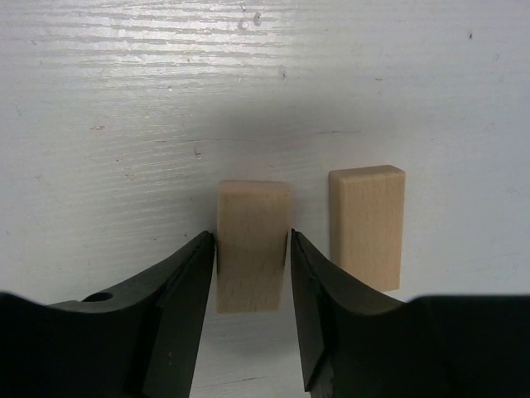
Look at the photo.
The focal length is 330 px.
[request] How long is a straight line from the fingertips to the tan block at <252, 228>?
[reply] 0.016 meters
